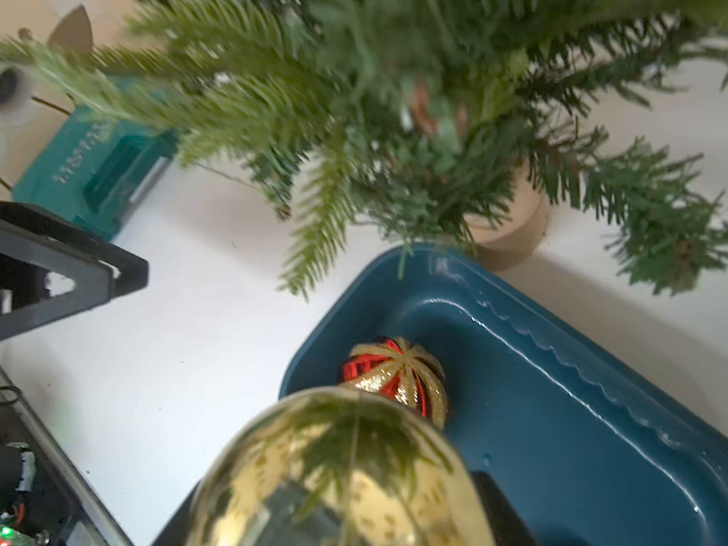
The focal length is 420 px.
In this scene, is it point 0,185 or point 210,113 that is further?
point 0,185

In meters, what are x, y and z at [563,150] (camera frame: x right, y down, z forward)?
(0.083, -0.049, 0.185)

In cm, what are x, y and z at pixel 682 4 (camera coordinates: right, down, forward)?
(7.8, -6.2, 10.9)

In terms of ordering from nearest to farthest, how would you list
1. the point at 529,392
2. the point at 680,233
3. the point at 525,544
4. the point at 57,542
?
the point at 525,544 < the point at 680,233 < the point at 529,392 < the point at 57,542

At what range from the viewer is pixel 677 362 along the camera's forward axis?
0.888 ft

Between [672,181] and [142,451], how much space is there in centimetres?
42.7

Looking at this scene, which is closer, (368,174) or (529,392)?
(368,174)

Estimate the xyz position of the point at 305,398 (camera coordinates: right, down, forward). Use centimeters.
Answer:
(-1.2, 2.3, 8.2)

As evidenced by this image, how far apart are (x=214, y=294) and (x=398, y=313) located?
7.61 inches

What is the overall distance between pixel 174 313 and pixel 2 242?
274mm

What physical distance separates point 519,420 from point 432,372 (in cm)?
7.1

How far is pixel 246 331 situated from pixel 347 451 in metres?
0.333

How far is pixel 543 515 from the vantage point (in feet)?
0.869

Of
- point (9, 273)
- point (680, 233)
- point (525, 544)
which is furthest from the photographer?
point (9, 273)

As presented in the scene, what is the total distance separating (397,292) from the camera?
325 mm

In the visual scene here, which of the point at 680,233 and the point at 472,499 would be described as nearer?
the point at 472,499

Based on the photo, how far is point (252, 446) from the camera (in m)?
0.075

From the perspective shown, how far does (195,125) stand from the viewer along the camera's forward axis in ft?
0.424

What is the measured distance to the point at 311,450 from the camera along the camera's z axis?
7.1 centimetres

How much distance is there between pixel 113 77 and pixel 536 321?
9.50 inches

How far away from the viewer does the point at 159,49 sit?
12.7 centimetres

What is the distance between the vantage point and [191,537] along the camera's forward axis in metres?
0.068

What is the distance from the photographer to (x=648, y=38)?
136 mm
